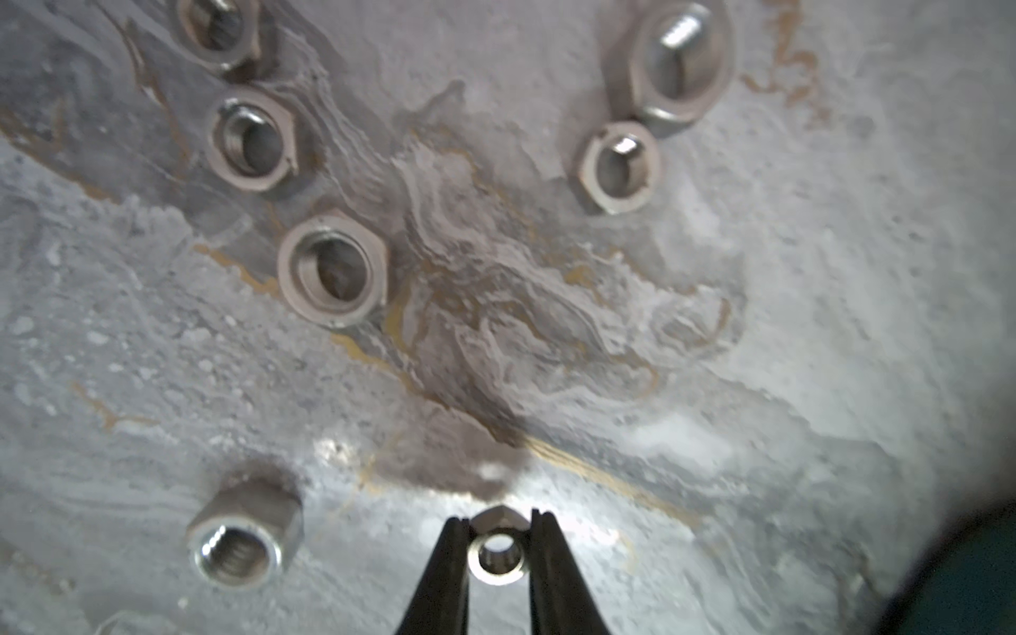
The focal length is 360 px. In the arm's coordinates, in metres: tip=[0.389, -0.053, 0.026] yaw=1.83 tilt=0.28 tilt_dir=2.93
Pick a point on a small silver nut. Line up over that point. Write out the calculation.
Small silver nut: pixel (495, 555)
Going straight down, the gripper lands at: (499, 526)
Offset right in the image ≈ -0.001 m
Offset up in the image ≈ -0.008 m
Image right, in the arm's axes = (cos(yaw), sin(yaw)) = (cos(1.83), sin(1.83)) = (-0.256, 0.967)
Image up, in the arm's axes = (-sin(yaw), cos(yaw)) = (-0.967, -0.256)
Move = offset right · image right + offset up · image up = -0.001 · (-0.256, 0.967) + (-0.008) · (-0.967, -0.256) = (0.008, 0.001) m
Goal = tip + move = (0.389, -0.053) + (0.008, 0.001) = (0.397, -0.052) m
Length of the move = √(0.008² + 0.001²) = 0.008 m
Lined up before moving (within 0.02 m)? 0.008 < 0.02, so yes
